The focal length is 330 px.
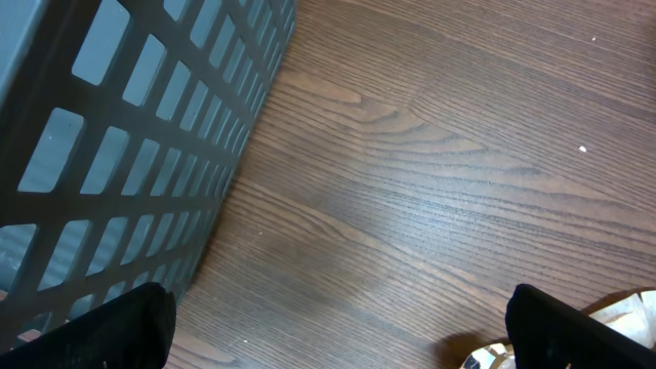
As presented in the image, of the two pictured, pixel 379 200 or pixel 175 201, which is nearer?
pixel 175 201

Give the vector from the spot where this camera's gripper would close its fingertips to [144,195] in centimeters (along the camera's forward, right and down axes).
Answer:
(6.4, -8.8, -2.9)

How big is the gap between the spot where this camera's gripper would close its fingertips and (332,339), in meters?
0.251

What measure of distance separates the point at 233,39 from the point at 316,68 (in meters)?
0.161

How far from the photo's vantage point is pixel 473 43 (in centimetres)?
33.3

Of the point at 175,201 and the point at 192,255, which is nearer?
the point at 175,201

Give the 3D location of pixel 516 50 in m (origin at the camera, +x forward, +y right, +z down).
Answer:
(0.330, 0.187, -0.134)

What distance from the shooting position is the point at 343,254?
323 mm

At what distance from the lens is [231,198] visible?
33.3 cm

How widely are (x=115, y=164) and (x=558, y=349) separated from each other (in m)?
0.151

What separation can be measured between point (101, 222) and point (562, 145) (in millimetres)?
374

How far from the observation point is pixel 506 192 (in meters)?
0.320

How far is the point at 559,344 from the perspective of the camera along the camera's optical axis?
0.232 ft

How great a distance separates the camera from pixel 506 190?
1.051 ft

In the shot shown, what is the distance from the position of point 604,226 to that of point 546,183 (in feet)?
0.215

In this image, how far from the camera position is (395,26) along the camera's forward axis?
13.30 inches

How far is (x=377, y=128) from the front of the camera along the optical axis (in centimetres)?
33.1

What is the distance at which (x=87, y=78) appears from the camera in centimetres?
10.0

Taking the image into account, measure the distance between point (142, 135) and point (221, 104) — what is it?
0.076 metres

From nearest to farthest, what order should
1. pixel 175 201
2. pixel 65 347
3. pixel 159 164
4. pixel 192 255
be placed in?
1. pixel 65 347
2. pixel 159 164
3. pixel 175 201
4. pixel 192 255

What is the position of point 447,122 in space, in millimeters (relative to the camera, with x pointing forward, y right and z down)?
(328, 116, -62)

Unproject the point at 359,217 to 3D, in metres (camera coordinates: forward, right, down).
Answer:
(0.325, 0.029, 0.032)

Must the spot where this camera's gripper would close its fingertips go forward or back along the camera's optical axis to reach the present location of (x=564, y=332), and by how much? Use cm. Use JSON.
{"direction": "back", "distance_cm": 2.6}

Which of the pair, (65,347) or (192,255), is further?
(192,255)

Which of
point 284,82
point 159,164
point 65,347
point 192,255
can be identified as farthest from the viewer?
point 284,82

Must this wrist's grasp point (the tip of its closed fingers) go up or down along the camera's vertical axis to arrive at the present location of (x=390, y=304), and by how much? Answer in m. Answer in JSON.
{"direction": "down", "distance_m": 0.081}
